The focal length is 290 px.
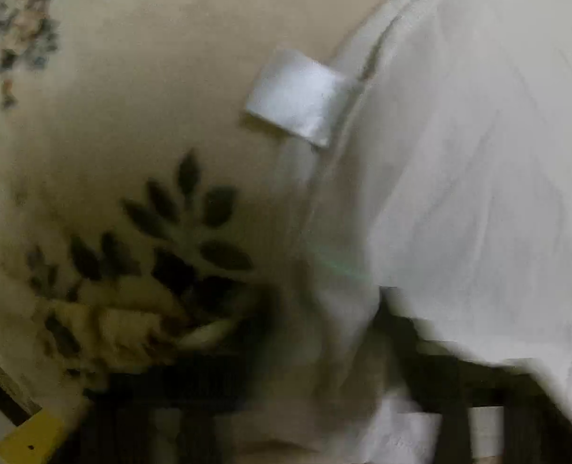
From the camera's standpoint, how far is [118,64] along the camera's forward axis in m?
0.10

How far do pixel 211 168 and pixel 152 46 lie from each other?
6.5 centimetres

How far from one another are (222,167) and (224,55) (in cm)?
4.8

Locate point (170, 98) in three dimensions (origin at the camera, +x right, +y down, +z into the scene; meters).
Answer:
(-0.049, -0.054, 0.102)

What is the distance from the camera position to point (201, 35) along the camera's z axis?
9.9cm

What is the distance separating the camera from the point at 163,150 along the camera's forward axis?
0.348ft

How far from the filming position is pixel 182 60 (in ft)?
0.33

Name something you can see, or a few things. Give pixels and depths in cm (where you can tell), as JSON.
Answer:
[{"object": "flowery bed cover", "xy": [132, 63], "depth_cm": 9.8}, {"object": "white cloth", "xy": [510, 180]}]

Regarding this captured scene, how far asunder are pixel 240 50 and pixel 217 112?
29 mm

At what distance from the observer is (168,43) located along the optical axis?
9.8 centimetres

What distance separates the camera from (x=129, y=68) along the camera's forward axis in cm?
9.9

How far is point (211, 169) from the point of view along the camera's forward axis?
109 millimetres

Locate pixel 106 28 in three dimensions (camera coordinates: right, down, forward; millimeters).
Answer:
(-94, -98, 95)

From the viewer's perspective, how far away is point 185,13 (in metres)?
0.10

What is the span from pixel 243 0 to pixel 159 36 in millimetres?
41
